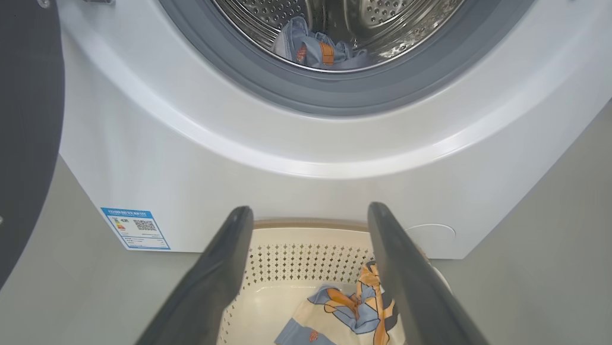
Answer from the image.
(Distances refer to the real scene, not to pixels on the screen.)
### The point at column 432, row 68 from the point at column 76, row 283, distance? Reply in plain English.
The actual distance between the point at column 432, row 68 and the point at column 76, row 283 is close to 554 millimeters.

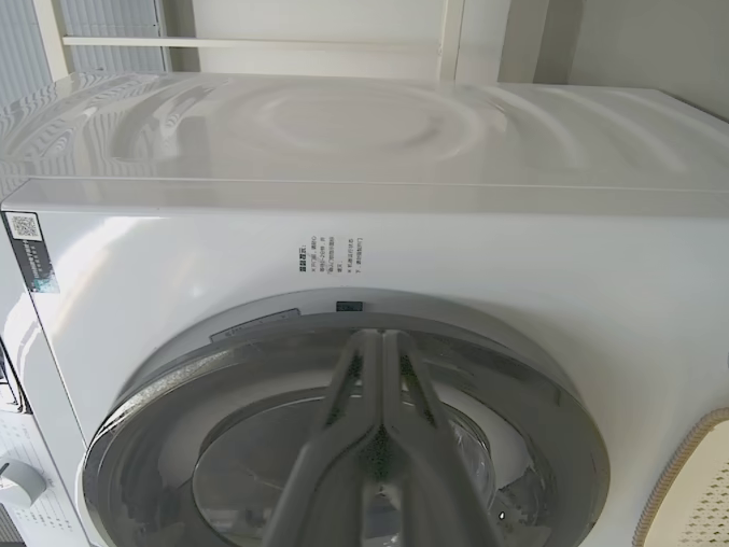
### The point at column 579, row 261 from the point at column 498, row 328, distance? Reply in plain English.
The actual distance between the point at column 579, row 261 and the point at column 498, row 328 is close to 76 millimeters.

